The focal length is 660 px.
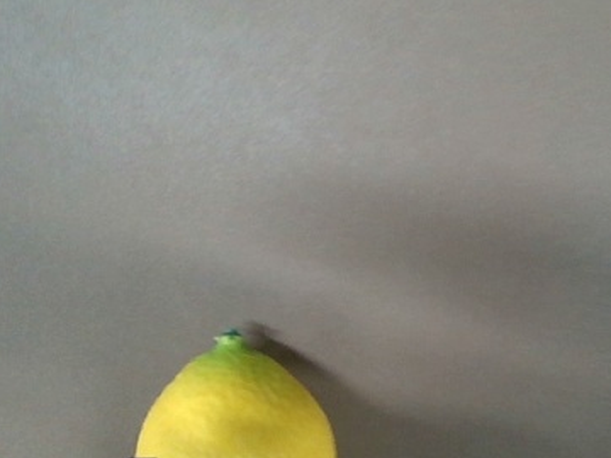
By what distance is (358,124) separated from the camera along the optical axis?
0.717ft

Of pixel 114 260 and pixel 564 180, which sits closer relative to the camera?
pixel 564 180

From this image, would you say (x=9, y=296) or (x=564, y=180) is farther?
(x=9, y=296)

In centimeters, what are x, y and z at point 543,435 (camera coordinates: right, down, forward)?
(8.4, 7.3, 22.2)

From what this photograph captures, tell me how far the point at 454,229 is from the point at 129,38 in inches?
4.85

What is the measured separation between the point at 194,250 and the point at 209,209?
15 mm

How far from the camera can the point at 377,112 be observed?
21.7 cm

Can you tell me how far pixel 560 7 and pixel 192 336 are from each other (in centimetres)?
16.6

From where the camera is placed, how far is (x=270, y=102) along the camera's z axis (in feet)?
0.726

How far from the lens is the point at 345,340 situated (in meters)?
0.227

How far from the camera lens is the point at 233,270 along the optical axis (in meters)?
0.229

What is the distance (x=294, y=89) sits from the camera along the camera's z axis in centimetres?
22.0

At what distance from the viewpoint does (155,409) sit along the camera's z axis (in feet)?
0.674

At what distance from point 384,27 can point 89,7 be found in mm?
96

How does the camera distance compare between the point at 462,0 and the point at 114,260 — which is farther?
the point at 114,260

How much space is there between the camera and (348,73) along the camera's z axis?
0.217 m

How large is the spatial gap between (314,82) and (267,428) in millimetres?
110

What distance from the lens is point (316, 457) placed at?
0.616ft

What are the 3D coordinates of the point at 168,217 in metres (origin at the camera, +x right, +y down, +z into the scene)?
(-0.045, -0.004, 0.230)

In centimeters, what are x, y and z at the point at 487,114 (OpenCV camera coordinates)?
(6.0, -3.8, 21.3)

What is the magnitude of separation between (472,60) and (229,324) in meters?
0.121
